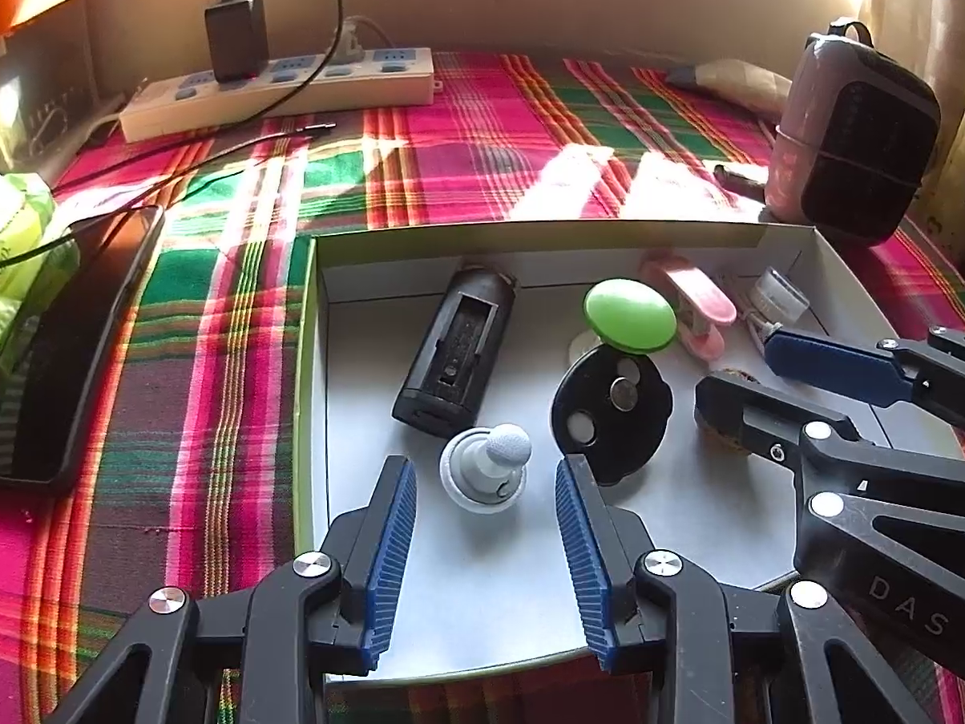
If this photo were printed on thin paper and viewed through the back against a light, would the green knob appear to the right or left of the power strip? Left.
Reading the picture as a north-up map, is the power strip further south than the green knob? No.
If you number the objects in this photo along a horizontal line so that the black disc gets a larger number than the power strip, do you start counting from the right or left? Left.
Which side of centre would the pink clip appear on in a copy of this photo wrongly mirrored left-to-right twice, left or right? Right.
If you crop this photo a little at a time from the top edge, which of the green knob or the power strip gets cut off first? The power strip.
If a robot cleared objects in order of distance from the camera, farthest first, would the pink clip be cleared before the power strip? No.
